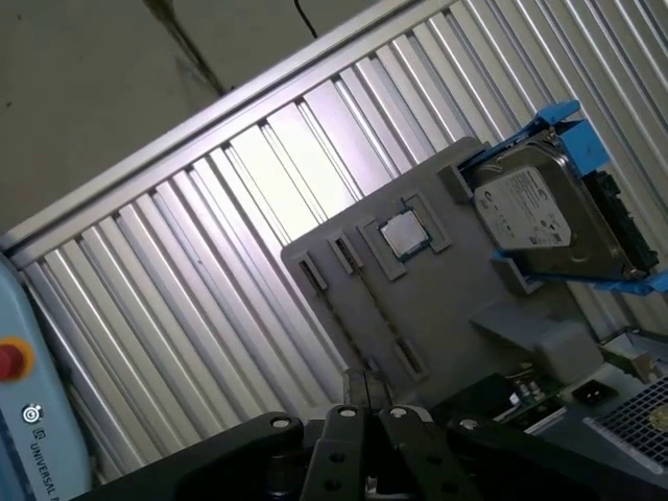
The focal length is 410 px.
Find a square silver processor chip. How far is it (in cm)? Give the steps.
Pixel: (404, 234)
Edges: (394, 217), (415, 251)
Size in pixels = √((415 − 394)² + (251 − 217)²) = 40 px
True size ≈ 3.5 cm
Distance = focal length × true size ÷ size in pixels = 410 × 3.5 ÷ 40 = 35.9 cm
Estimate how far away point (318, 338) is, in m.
0.378
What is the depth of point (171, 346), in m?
0.378
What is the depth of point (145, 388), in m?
0.378
